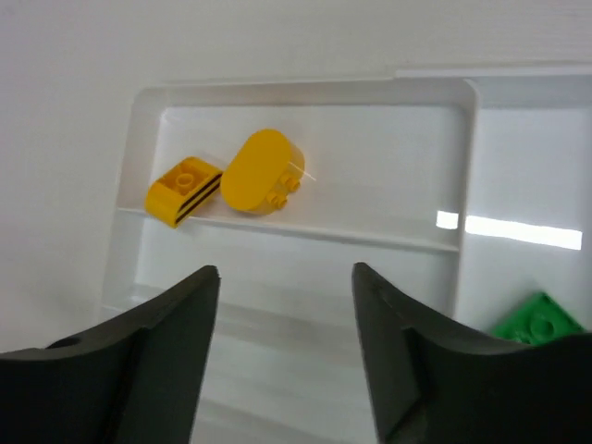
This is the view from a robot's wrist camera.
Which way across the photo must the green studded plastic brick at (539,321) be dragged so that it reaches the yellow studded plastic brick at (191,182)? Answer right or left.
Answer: left
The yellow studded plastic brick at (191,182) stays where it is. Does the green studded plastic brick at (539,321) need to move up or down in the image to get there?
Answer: up
